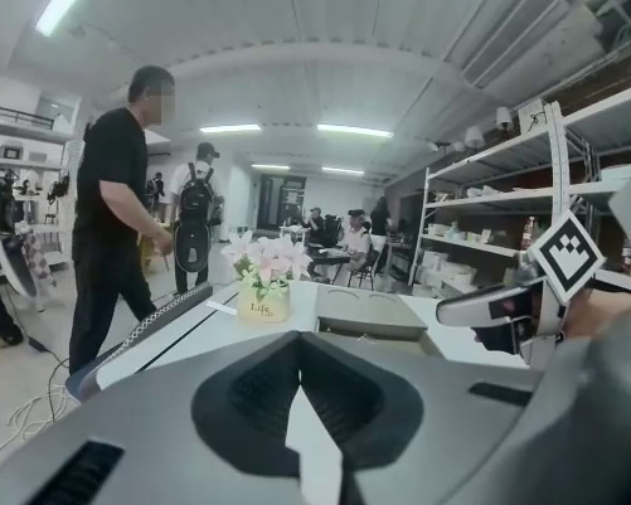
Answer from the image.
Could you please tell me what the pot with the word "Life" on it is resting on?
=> A white table
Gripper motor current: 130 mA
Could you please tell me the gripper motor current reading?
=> 130 mA
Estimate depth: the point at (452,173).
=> 1.98 meters
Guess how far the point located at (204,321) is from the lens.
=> 0.34 meters
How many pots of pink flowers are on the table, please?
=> One
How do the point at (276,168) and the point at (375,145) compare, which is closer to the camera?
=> the point at (375,145)
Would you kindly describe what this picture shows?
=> A wrist or gripper camera looks over a white table with a pot of pink flowers and an open grey box, in a bright workshop with people and metal shelves in the background.
